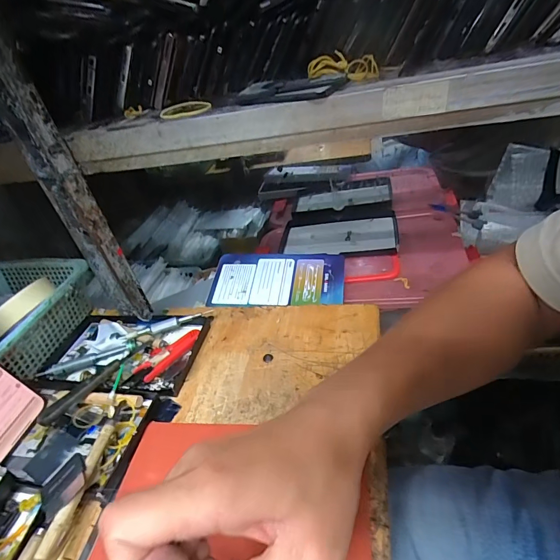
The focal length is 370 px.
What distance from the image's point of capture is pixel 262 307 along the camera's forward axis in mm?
459

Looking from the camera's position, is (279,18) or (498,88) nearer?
(498,88)

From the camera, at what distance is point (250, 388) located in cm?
36.6

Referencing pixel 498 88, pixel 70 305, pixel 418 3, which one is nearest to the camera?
pixel 498 88

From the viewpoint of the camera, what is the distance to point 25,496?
315 mm

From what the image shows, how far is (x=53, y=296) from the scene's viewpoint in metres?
0.42

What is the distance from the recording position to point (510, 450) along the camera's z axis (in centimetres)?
74.2

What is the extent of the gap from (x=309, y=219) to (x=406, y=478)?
407 mm

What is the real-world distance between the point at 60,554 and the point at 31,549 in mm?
21

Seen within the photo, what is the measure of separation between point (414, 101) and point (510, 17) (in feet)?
0.34

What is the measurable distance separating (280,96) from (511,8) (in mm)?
194

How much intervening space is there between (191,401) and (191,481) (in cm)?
20.9

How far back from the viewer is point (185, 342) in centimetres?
41.6

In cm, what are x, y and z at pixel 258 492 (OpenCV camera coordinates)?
(-1.0, 9.6, 16.5)

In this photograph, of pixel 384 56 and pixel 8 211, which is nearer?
pixel 384 56

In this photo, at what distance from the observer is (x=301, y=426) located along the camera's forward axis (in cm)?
20.0

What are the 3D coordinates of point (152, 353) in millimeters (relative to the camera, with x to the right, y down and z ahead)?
(-148, 86, 424)

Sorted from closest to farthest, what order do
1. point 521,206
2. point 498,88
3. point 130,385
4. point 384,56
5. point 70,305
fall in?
1. point 498,88
2. point 384,56
3. point 130,385
4. point 70,305
5. point 521,206

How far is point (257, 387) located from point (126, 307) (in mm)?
203

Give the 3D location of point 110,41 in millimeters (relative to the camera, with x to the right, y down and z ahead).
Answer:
(-162, -227, 348)

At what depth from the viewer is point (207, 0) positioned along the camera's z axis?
1.040 feet

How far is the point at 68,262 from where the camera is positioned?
0.49 m

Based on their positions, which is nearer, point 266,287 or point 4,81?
point 4,81
